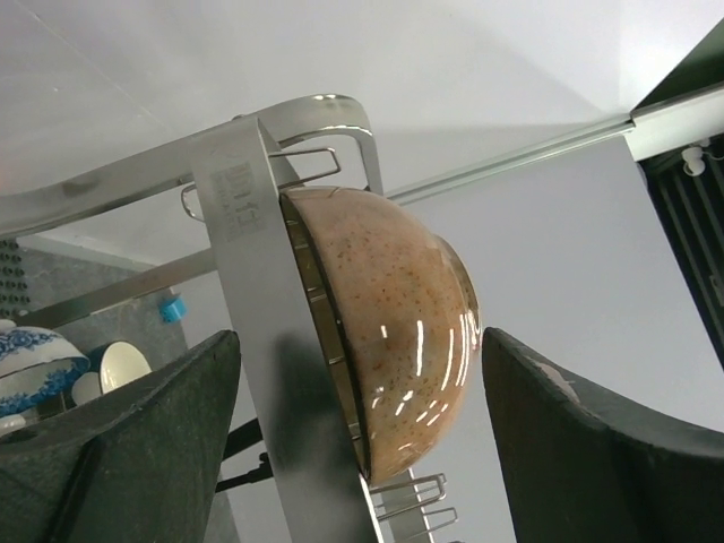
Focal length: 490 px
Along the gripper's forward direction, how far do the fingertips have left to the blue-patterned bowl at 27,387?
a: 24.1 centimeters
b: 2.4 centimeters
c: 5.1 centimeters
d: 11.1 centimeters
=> d
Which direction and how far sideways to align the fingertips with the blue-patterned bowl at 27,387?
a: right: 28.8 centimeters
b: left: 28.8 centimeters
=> b
